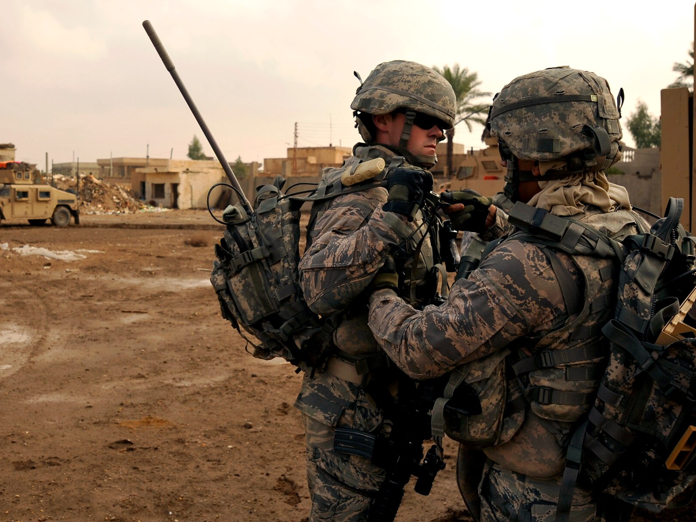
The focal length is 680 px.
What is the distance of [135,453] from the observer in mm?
5015

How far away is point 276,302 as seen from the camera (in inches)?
113

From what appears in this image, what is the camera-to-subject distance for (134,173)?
157 ft

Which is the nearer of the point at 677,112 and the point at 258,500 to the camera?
the point at 258,500

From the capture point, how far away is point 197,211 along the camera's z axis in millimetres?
40428

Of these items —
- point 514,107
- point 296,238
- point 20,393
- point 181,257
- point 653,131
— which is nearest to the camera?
point 514,107

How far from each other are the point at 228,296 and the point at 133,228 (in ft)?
77.1

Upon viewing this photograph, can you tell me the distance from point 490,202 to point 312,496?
142 centimetres

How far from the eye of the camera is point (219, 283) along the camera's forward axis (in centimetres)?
298

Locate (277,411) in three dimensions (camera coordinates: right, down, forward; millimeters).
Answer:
(-624, 1321, 5987)

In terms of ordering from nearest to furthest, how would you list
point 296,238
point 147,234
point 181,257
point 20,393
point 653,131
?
point 296,238, point 20,393, point 181,257, point 147,234, point 653,131

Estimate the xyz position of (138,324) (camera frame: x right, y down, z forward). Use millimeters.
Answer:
(-2812, 854, 9151)

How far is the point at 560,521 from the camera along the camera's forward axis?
2.12 metres

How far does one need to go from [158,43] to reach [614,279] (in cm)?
254

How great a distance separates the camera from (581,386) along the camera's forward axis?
2107 millimetres

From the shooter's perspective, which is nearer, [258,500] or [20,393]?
[258,500]

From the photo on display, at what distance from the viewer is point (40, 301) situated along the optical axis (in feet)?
34.6

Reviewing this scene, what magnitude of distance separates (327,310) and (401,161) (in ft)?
2.10

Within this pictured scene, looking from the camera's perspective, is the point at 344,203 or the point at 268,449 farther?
the point at 268,449

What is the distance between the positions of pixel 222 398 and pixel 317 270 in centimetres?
416

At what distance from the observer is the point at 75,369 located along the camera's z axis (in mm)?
7179

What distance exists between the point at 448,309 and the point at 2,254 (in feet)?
49.3

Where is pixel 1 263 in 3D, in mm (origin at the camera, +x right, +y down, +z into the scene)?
(-7020, 52, 13847)
